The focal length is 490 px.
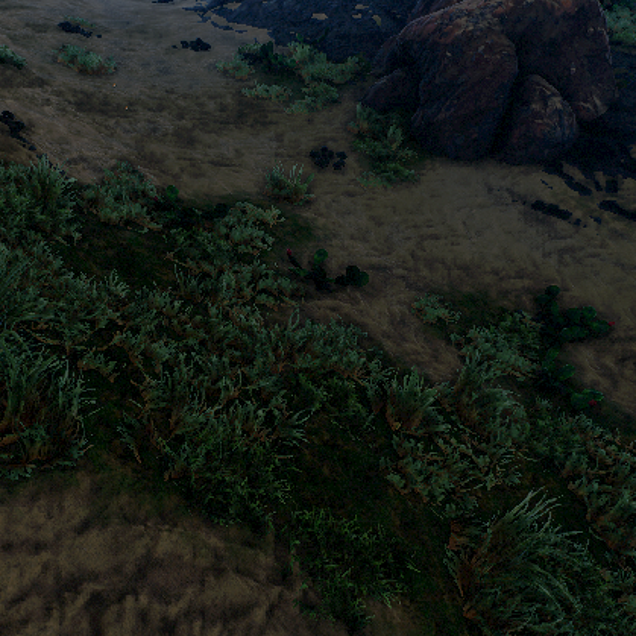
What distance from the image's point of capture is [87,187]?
4.49 m

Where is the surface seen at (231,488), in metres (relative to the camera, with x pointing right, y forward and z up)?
(-0.44, 2.34, -0.86)

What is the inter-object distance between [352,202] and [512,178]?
302cm

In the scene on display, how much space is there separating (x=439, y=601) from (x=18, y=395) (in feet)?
7.51

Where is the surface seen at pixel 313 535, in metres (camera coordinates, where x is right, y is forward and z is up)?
(-0.03, 2.44, -1.13)

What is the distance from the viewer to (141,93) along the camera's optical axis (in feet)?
27.7

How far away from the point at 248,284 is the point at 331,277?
110cm

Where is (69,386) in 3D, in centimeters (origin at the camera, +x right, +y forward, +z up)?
(-121, 223, -33)

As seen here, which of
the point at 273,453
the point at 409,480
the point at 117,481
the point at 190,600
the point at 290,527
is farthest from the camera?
the point at 409,480

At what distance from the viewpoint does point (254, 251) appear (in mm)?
5039

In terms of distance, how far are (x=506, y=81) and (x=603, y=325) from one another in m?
4.98

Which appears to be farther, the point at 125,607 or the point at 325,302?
the point at 325,302

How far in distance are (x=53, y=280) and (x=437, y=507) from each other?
9.12ft

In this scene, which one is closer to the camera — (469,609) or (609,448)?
(469,609)

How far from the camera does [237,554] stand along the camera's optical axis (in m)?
2.13

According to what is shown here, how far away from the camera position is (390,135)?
28.6 ft

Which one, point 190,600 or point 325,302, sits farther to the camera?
point 325,302

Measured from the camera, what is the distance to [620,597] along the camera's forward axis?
304cm

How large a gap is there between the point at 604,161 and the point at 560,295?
148 inches

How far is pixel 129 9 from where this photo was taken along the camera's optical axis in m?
14.1

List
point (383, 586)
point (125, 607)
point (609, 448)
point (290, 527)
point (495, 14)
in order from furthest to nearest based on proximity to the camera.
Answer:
point (495, 14)
point (609, 448)
point (290, 527)
point (383, 586)
point (125, 607)

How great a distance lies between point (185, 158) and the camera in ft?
21.9

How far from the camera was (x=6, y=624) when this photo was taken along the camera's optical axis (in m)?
1.45
